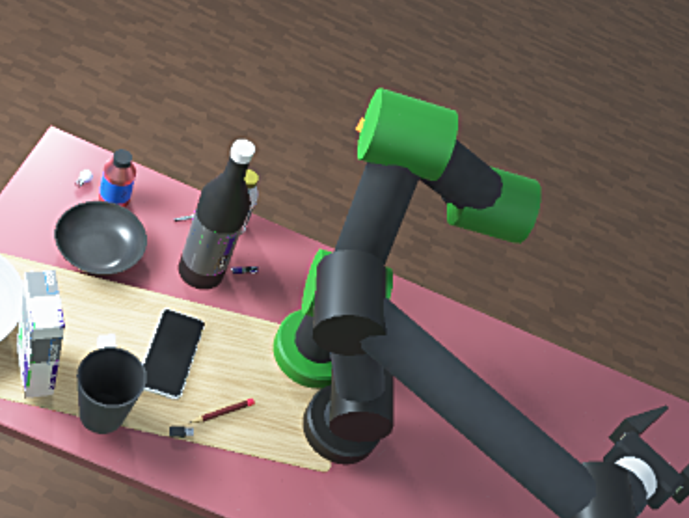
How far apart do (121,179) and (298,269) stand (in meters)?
0.329

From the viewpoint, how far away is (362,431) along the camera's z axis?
1.349 meters

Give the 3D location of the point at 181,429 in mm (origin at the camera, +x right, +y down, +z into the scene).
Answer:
(-233, 243, 1358)

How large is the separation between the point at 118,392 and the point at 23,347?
14.7cm

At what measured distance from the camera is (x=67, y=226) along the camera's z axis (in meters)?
1.487

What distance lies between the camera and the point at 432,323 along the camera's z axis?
5.345 feet

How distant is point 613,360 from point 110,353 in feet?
6.292

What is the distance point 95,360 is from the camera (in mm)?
1290

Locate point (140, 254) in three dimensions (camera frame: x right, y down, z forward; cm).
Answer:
(-32.0, -0.7, 148.3)

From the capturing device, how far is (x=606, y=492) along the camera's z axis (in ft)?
3.817

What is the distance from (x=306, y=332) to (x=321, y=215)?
140.4cm

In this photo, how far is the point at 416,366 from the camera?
1.155 metres

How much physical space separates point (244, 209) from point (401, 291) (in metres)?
0.379

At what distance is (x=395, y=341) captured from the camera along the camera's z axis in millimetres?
1153

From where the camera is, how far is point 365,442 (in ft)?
4.622

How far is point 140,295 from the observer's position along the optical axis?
147.5 cm

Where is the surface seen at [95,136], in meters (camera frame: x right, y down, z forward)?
(-0.717, -0.351, 2.715)

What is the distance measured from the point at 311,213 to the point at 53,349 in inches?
63.68
